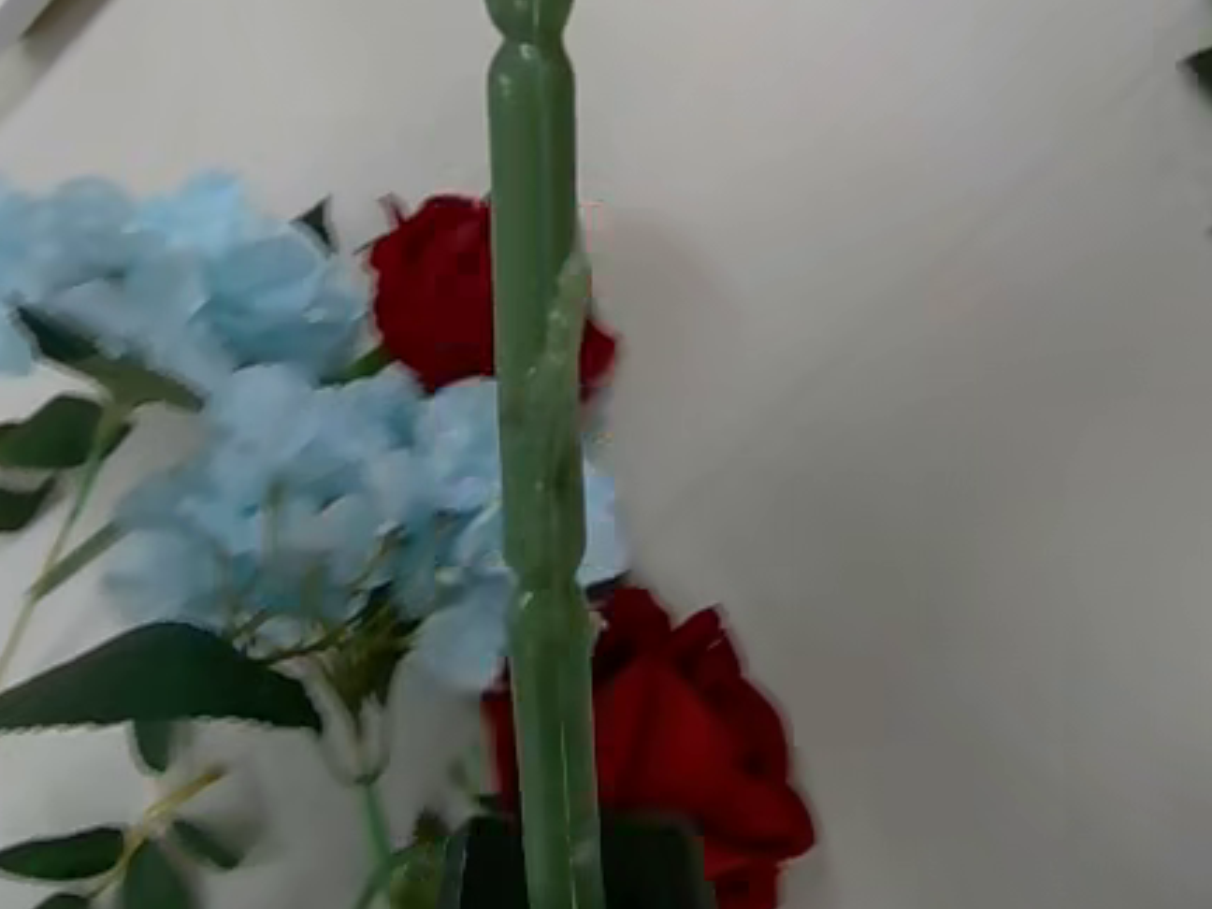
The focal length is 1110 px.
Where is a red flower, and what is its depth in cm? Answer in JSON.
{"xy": [666, 719], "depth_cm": 25.7}
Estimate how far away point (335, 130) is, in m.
0.503
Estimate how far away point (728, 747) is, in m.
0.259
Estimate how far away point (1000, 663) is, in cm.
28.9
